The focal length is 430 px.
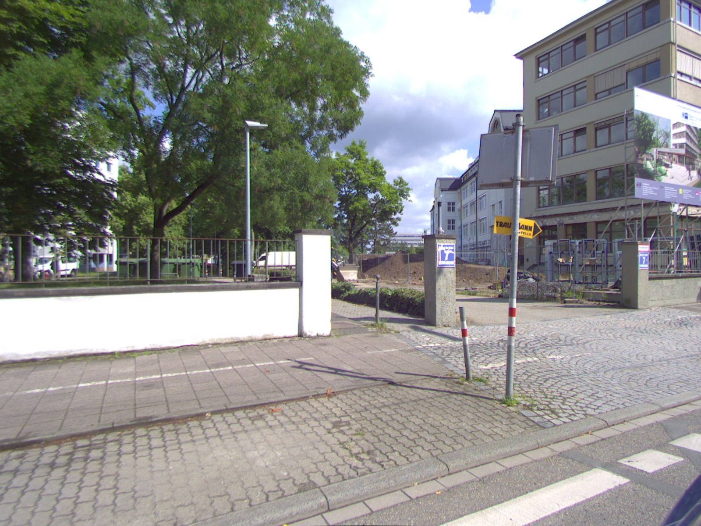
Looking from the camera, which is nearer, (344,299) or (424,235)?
(424,235)

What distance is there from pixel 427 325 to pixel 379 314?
1.73 m

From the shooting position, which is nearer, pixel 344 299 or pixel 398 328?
pixel 398 328

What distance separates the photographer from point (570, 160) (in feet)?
122

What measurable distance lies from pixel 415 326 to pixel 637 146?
10.3m

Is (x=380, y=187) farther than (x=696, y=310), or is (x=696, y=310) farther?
(x=380, y=187)

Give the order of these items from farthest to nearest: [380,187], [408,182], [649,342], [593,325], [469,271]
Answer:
[408,182], [380,187], [469,271], [593,325], [649,342]

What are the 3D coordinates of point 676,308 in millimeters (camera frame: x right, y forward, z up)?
(9611, 12487, -1294)

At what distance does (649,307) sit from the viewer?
12.5m

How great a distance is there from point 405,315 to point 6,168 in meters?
14.3

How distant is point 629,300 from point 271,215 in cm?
1543

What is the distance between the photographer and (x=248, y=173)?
11026 mm

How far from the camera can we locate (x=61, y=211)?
500 inches

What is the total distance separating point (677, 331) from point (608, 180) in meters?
36.2

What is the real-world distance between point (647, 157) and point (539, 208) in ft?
90.2

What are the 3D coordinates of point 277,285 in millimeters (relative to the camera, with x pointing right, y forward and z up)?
(-1294, 7839, -389)

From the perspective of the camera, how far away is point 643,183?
13.8 m

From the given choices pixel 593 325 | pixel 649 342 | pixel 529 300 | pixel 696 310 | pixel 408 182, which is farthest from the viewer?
pixel 408 182

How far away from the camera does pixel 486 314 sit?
11172mm

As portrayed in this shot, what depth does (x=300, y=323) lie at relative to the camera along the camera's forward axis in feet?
26.3

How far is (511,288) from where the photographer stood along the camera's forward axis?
800 inches

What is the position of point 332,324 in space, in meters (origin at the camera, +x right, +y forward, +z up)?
(-0.37, 8.92, -1.20)

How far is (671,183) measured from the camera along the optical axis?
1447 centimetres
